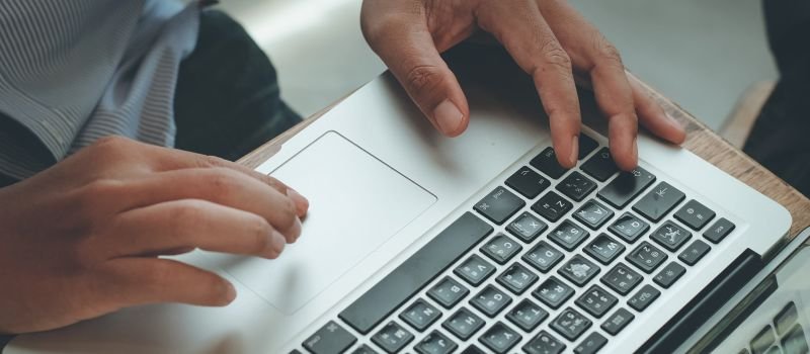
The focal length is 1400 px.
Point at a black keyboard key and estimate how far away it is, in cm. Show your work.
Location: (414, 273)
Endpoints: (349, 324), (481, 220)
Span in pixels = √((481 − 349)² + (324 − 220)²) = 168 px
Real span ≈ 8.9 cm
Depth = focal length × real span ÷ span in pixels = 1400 × 8.9 ÷ 168 = 74.2 cm
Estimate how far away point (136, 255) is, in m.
0.724
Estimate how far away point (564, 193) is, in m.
0.776
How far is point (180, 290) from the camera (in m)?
0.707
